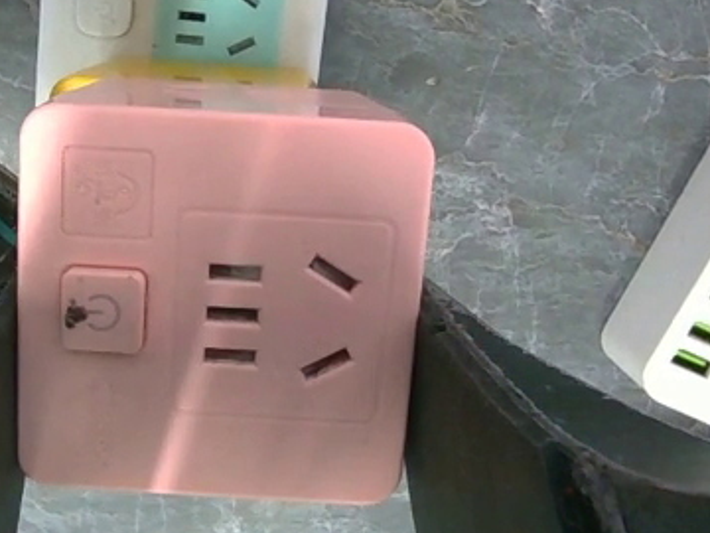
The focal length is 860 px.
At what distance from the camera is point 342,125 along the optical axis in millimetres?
120

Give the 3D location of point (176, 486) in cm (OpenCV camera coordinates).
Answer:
(-2.7, 3.3, 12.9)

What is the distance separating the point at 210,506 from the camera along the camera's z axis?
0.301 metres

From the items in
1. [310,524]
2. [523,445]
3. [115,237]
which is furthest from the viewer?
[310,524]

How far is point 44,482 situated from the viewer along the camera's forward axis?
0.417 feet

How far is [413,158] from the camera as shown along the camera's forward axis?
0.400ft

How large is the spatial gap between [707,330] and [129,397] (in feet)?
0.647

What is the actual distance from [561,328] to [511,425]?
0.682 ft

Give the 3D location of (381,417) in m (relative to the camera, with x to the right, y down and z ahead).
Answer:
(0.003, 0.022, 0.131)

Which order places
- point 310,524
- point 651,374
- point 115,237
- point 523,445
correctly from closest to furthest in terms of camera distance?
point 523,445 → point 115,237 → point 651,374 → point 310,524

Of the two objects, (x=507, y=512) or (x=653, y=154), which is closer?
(x=507, y=512)

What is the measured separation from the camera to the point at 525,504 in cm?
8.9

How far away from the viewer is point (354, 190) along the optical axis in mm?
122

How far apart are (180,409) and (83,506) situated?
0.641ft

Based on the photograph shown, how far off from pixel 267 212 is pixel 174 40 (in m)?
0.122

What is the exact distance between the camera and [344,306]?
126 millimetres

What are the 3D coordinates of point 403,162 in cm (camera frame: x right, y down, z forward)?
(0.6, -1.5, 12.2)

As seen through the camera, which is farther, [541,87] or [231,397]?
[541,87]

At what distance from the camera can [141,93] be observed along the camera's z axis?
0.131 m

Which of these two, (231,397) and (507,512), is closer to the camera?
(507,512)

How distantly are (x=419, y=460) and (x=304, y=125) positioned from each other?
0.053 metres

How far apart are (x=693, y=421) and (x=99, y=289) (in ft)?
0.771

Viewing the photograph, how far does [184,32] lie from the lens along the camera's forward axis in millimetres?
224
